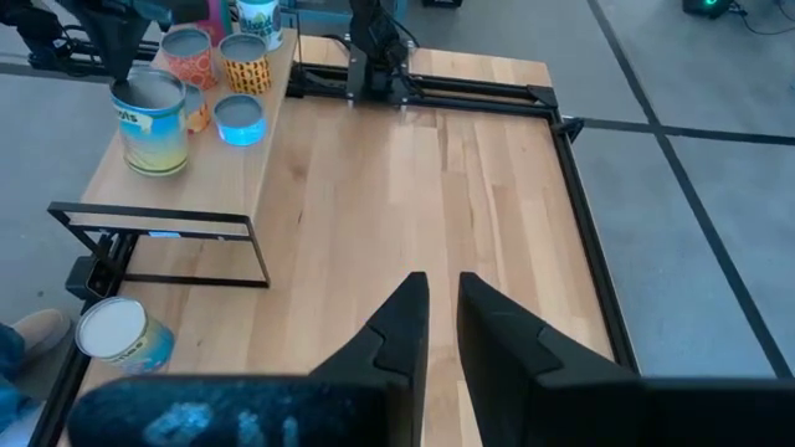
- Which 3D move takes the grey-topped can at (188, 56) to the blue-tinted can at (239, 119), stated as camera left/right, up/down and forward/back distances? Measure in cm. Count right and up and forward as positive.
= (6.5, -8.2, 0.6)
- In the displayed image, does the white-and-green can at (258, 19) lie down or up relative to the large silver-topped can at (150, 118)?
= up
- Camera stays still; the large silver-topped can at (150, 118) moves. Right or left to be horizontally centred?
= right
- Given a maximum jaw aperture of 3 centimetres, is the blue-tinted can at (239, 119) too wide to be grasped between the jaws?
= yes
